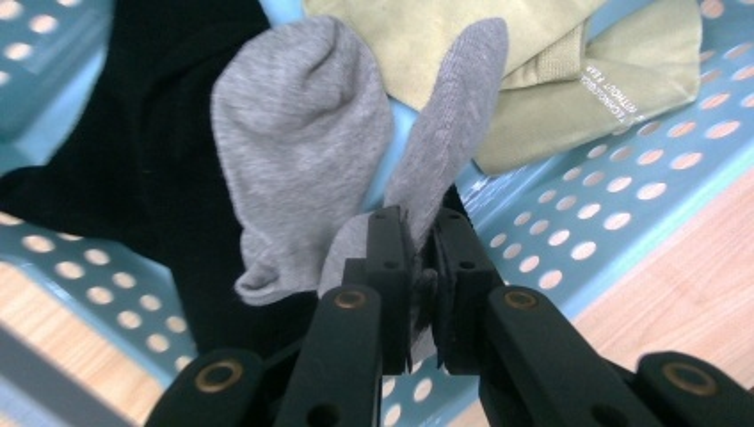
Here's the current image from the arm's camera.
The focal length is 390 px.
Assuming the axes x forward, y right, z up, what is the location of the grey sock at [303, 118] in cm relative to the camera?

[15.1, -2.8, 3.7]

